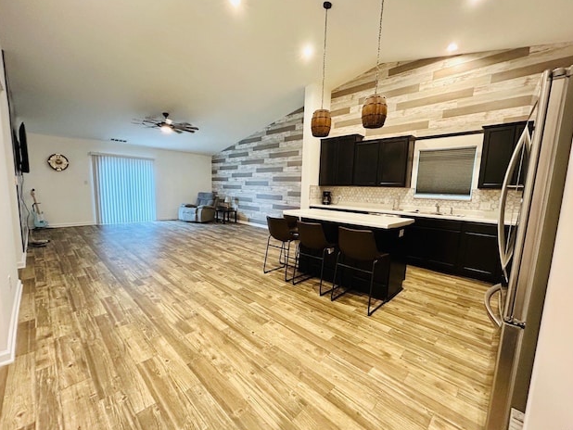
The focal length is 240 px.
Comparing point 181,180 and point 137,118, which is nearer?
point 137,118

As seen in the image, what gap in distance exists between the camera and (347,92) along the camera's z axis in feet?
16.7

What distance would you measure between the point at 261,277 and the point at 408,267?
2.48 m

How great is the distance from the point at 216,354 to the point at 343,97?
5233 mm

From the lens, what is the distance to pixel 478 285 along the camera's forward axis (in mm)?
3212

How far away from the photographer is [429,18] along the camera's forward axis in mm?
3093

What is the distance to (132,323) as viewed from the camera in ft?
6.93

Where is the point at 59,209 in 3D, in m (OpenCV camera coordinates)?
(-6.14, -0.13, 6.42)

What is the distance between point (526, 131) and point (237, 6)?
334 centimetres

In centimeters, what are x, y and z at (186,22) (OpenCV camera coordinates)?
(-132, -255, 318)

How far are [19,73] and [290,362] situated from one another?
18.9 feet

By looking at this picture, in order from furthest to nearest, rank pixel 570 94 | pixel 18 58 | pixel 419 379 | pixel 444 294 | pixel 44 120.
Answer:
pixel 44 120, pixel 18 58, pixel 444 294, pixel 419 379, pixel 570 94

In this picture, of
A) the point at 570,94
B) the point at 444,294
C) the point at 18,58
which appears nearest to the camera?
the point at 570,94

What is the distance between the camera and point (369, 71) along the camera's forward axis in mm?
4759

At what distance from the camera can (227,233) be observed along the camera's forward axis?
626cm

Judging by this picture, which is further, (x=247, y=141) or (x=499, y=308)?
(x=247, y=141)

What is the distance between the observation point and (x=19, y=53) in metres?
3.37

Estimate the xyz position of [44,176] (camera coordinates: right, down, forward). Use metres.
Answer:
(-6.30, -1.00, 6.19)

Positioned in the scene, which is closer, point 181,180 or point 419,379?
point 419,379

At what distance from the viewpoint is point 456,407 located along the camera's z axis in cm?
139

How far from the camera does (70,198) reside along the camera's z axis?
6.56 metres

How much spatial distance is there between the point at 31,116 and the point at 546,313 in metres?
8.09

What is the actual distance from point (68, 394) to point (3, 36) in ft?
14.6
